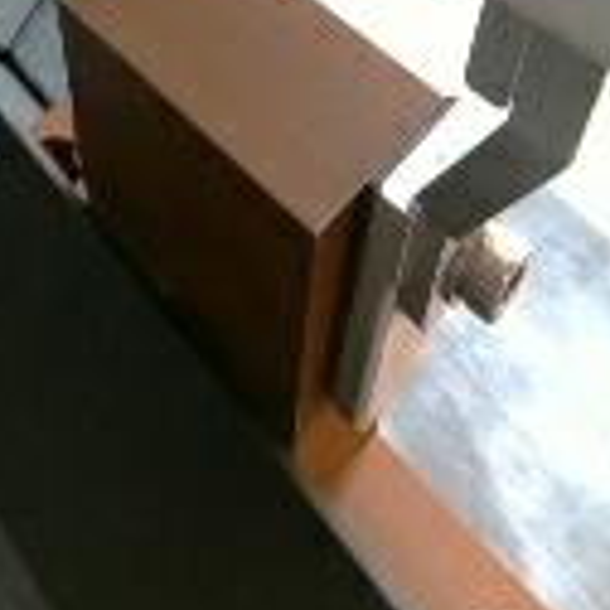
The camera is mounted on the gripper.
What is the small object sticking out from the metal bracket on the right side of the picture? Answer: A bolt or screw head
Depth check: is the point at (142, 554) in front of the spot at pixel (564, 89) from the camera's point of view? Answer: No.
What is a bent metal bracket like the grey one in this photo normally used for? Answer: It is normally used to hold or attach one part to another.
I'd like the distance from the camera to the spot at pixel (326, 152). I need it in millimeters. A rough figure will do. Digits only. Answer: 114
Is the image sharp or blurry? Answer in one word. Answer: Blurry
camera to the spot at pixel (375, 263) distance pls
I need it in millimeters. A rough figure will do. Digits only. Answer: 113
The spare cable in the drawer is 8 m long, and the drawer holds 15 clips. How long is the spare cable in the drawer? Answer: 8 m
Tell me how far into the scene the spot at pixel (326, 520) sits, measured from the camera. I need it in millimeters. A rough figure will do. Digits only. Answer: 119
